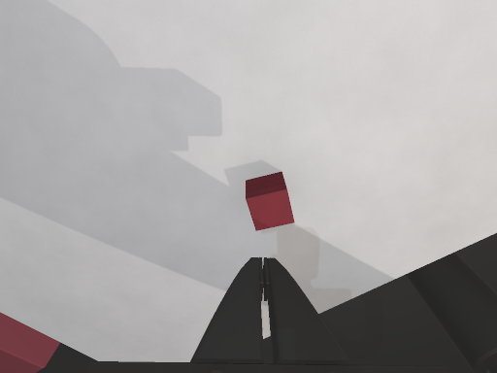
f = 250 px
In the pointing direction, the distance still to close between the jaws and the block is 6.3 cm.
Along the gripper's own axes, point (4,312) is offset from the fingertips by 28.5 cm left, 16.9 cm down and 9.0 cm forward.
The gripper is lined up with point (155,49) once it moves 6.6 cm left and 9.4 cm up.
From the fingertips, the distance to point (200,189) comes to 10.5 cm.
